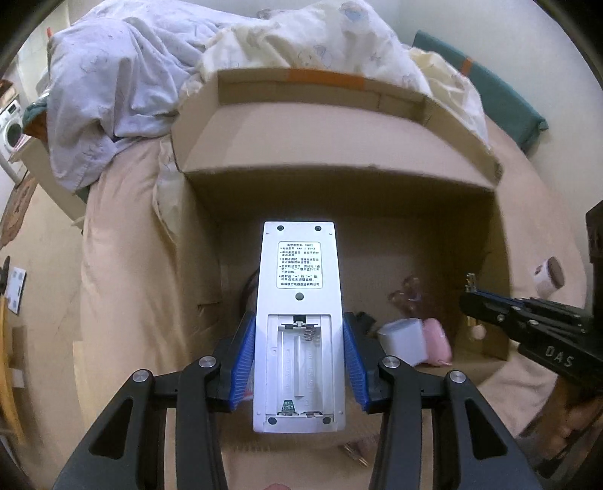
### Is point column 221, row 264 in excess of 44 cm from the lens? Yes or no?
no

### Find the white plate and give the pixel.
This photo doesn't show any white plate.

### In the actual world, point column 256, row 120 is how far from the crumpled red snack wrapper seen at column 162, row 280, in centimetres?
I can't find the crumpled red snack wrapper in this picture.

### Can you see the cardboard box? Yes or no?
yes

